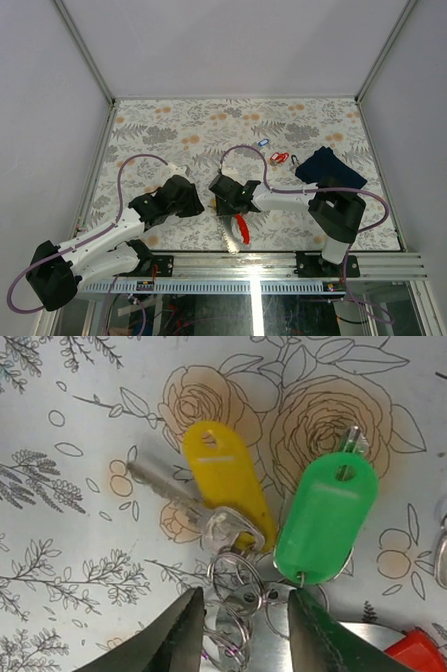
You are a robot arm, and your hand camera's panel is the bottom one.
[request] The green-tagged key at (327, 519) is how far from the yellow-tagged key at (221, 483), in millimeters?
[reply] 34 millimeters.
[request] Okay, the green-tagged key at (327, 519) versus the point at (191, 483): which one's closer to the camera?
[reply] The green-tagged key at (327, 519).
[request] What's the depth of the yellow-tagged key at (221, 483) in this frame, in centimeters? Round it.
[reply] 14 centimeters.
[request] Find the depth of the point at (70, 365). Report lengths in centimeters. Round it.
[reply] 16 centimeters.
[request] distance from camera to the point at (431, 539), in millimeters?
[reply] 138 millimeters.
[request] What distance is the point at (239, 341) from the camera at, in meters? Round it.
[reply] 0.14 meters.
